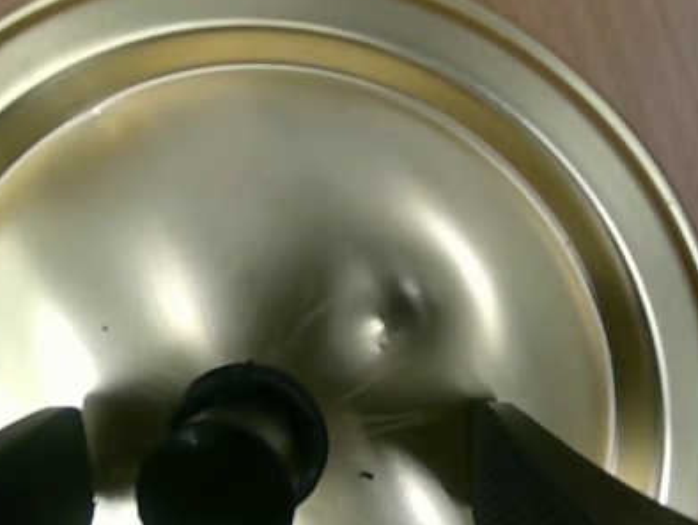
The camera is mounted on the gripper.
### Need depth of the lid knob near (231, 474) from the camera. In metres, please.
0.098 metres.

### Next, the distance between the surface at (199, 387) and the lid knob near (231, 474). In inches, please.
About 1.2 inches, straight-line.

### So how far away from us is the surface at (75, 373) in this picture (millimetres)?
I'd estimate 132 millimetres.

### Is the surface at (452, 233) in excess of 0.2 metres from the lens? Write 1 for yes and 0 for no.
0

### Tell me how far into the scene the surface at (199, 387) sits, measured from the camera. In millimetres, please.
Roughly 125 millimetres.

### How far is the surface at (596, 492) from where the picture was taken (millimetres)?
Maybe 81 millimetres.

